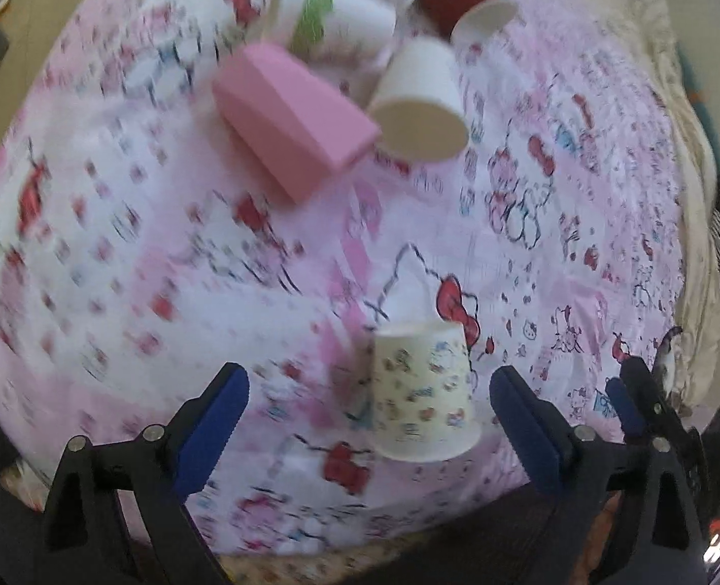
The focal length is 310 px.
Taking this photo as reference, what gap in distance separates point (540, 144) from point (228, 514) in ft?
1.466

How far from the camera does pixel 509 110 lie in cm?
26.0

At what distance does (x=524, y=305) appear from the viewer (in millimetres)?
269

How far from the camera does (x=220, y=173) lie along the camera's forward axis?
0.171 m

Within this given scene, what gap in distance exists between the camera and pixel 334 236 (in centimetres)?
20.3

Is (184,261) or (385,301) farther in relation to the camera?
(385,301)

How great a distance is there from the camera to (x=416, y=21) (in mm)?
217

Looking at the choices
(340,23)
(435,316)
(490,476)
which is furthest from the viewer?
(490,476)

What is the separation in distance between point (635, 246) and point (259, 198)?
514 millimetres

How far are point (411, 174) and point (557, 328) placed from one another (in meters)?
0.224

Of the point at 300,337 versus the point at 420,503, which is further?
the point at 420,503

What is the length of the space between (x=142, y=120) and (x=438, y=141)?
0.645 feet

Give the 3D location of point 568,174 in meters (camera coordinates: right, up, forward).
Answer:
(0.248, 0.138, 0.292)

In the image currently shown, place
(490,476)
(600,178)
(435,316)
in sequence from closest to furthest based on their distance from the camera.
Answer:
(435,316), (490,476), (600,178)

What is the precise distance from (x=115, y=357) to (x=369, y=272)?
0.172 m

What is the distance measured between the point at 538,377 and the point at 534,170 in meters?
0.214

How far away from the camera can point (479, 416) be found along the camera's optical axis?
23.5 cm

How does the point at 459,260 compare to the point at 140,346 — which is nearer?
the point at 140,346

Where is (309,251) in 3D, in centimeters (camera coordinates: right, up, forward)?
(-3.2, 2.6, 19.7)

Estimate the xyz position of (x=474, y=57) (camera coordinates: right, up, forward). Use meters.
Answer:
(0.120, 0.247, 0.244)

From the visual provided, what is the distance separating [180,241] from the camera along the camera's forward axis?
161 mm

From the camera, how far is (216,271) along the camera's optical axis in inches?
6.69

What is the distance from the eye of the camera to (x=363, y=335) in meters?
0.198
